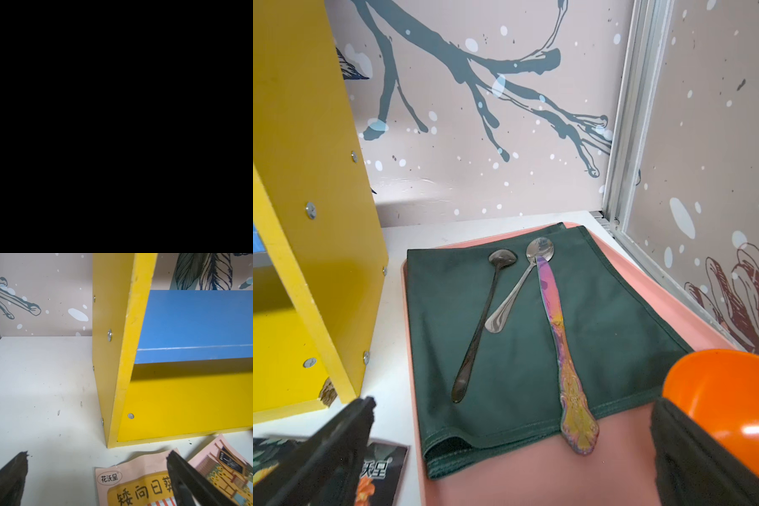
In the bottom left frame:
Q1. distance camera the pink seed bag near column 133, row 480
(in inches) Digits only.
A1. 6.7

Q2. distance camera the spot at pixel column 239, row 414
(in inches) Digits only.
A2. 10.8

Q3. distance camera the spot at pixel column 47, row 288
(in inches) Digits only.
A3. 14.1

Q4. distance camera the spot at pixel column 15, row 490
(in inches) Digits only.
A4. 2.8

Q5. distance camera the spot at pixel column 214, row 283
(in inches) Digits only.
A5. 19.4

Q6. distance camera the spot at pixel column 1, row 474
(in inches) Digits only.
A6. 2.5

